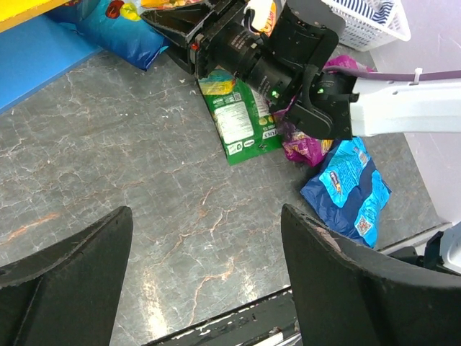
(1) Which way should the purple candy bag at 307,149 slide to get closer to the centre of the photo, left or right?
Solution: Left
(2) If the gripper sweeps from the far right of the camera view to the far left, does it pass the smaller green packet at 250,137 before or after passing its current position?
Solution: Before
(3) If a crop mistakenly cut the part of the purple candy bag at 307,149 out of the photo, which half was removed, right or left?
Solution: Right
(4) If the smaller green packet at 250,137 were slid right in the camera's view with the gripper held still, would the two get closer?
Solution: No
